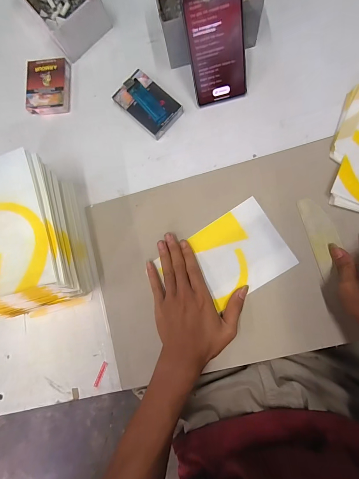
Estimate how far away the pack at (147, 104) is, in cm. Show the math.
Opposite edges: (124, 82), (171, 125)
True size ≈ 10.0 cm
Apparent size = √((171 - 124)² + (125 - 82)²) = 64 px
Focal length ≈ 260 px
Distance = focal length × true size / apparent size = 260 × 10.0 / 64 = 40.6 cm
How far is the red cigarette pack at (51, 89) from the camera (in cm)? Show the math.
Opposite edges: (47, 59), (47, 114)
True size ≈ 9.3 cm
Apparent size = 114 - 59 = 55 px
Distance = focal length × true size / apparent size = 260 × 9.3 / 55 = 44.0 cm
